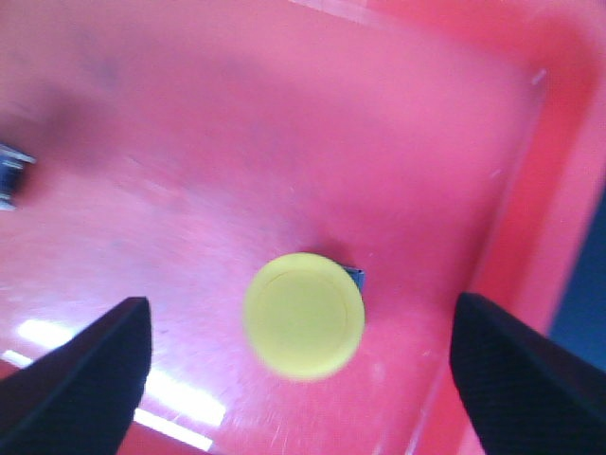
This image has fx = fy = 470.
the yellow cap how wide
about 4.0 centimeters
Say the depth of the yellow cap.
about 15.1 centimeters
